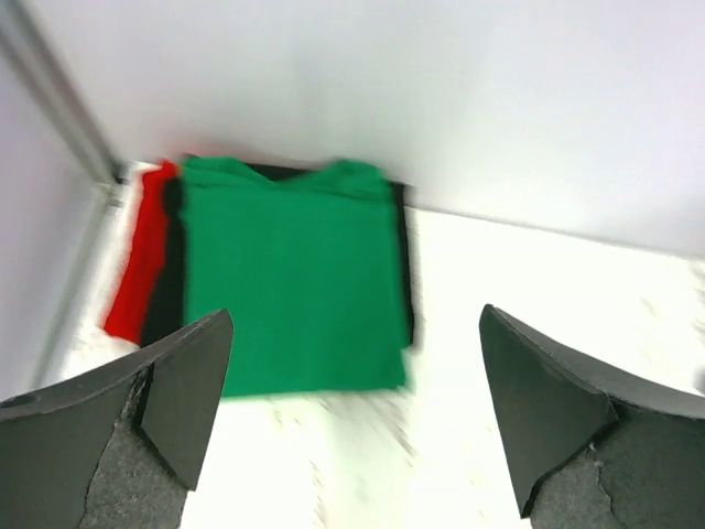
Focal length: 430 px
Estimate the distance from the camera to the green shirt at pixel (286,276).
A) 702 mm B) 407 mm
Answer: B
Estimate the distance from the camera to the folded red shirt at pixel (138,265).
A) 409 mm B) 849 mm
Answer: A
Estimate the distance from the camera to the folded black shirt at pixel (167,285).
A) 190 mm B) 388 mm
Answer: B
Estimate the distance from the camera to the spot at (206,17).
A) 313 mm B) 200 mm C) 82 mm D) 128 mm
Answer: A
